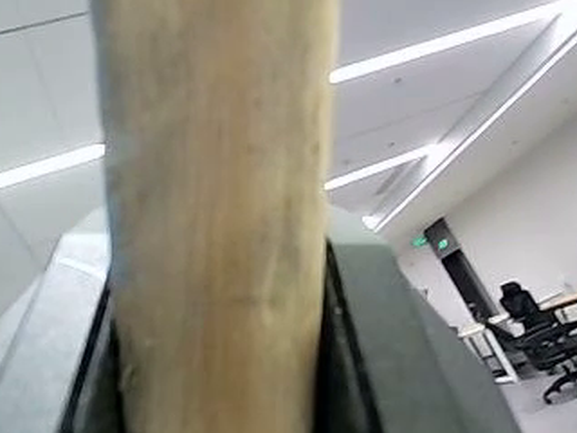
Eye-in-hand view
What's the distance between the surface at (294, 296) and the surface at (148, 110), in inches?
approximately 1.0 in
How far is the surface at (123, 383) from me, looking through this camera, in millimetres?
approximately 64 mm
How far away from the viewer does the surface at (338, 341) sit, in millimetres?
approximately 62 mm
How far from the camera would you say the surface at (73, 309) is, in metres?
approximately 0.062 m
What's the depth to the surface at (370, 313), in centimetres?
approximately 6.4 cm
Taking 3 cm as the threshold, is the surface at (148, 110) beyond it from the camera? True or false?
true
